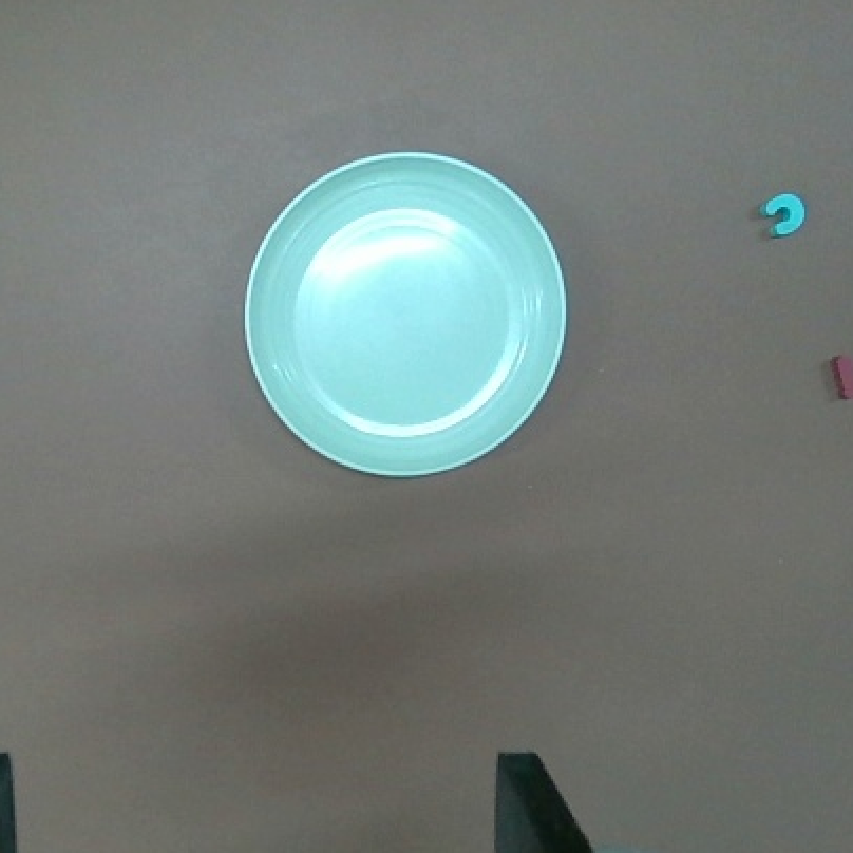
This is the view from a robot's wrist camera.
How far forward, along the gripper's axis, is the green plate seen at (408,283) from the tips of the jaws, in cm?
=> 36.9 centimetres
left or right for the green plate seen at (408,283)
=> Right
